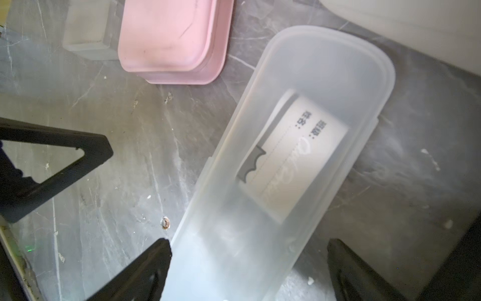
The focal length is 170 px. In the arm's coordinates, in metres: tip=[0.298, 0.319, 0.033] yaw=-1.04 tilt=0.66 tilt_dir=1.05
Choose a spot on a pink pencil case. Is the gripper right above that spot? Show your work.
Pink pencil case: pixel (174, 33)
Spot straight below the gripper: (259, 230)
Gap right in the picture: about -0.059 m
Gap up in the picture: about 0.135 m
Picture right, in the arm's axes = (cos(yaw), sin(yaw)) = (cos(-1.04), sin(-1.04)) = (0.506, -0.862)
Picture up, in the arm's axes = (-sin(yaw), cos(yaw)) = (0.862, 0.506)
Move = gap right * picture right + gap up * picture up = -0.059 * (0.506, -0.862) + 0.135 * (0.862, 0.506) = (0.087, 0.119) m
Goal = tip + move = (0.298, 0.319) + (0.087, 0.119) = (0.385, 0.438) m
Length of the move = sqrt(0.087^2 + 0.119^2) = 0.147 m
Lined up (within 0.02 m)? 0.147 >= 0.02, so no
